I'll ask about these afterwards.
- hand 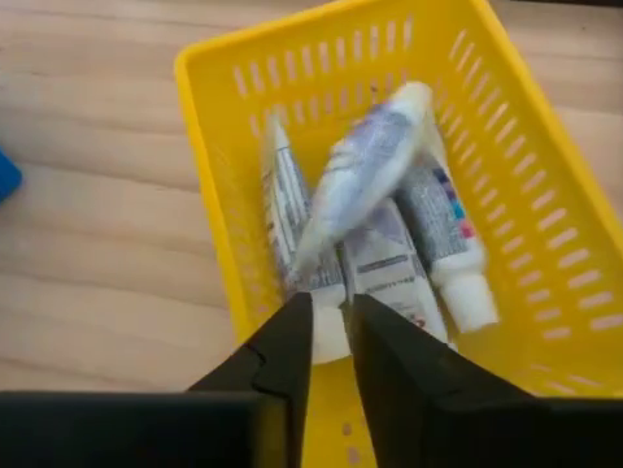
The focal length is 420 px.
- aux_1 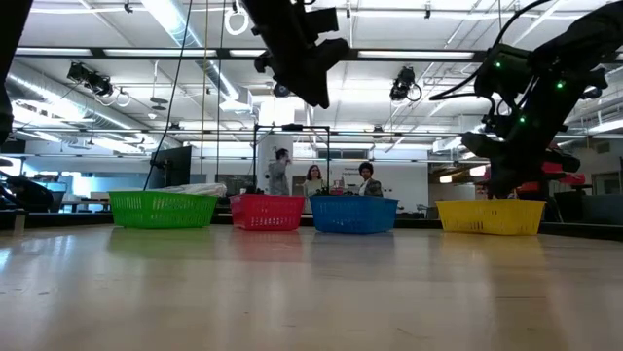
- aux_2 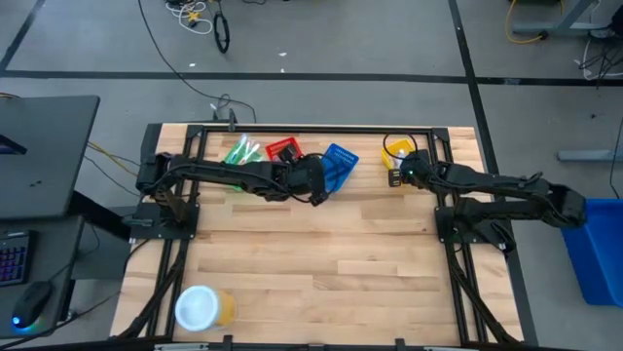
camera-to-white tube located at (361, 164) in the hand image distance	15.7 centimetres
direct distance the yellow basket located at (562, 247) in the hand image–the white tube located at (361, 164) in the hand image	7.4 centimetres
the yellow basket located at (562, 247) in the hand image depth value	14.3 centimetres
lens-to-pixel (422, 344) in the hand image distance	7.6 centimetres
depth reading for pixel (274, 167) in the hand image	16.6 centimetres
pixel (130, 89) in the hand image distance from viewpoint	22.1 centimetres
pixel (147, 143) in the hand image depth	21.0 centimetres
